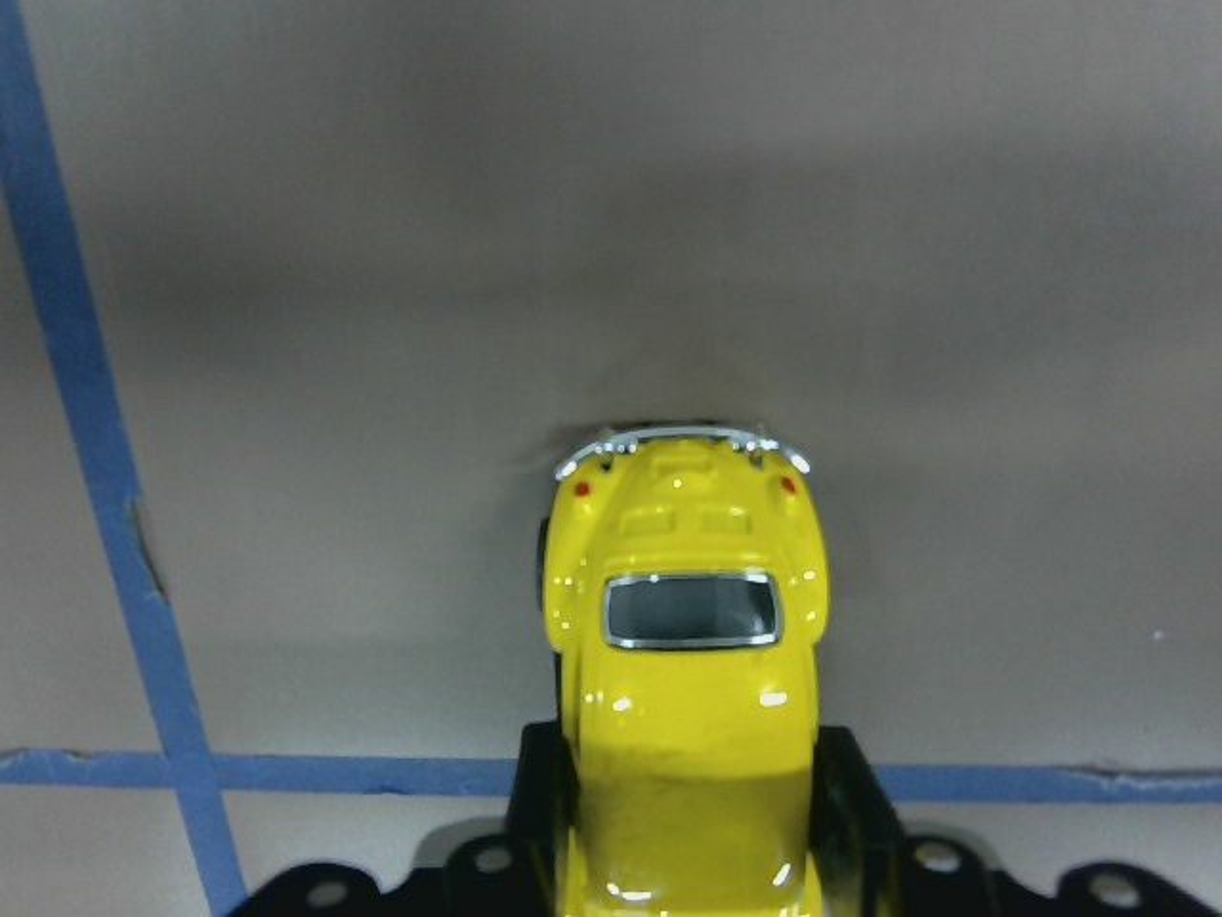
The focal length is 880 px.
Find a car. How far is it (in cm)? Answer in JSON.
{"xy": [680, 549], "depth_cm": 13.6}
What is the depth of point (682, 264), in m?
0.140
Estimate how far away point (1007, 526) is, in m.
0.158
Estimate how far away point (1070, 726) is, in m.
0.176
